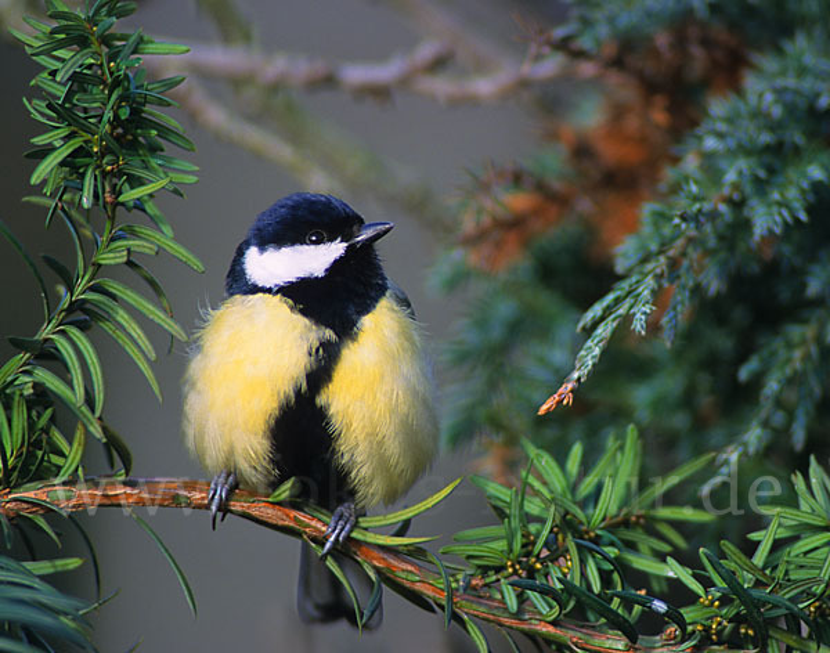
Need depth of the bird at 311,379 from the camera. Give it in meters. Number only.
0.295
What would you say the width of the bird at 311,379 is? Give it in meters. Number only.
0.060
